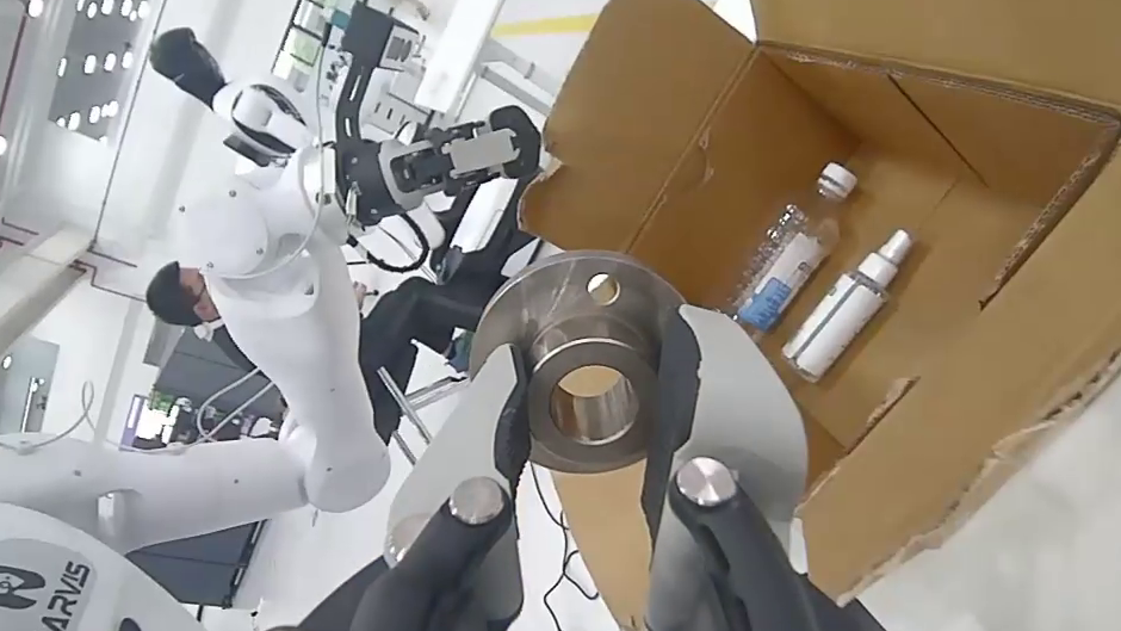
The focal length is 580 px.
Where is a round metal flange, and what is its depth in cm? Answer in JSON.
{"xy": [584, 316], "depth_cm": 12.8}
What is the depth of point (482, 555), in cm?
8.2
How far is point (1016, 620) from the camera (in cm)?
33.8
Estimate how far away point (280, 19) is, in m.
5.861
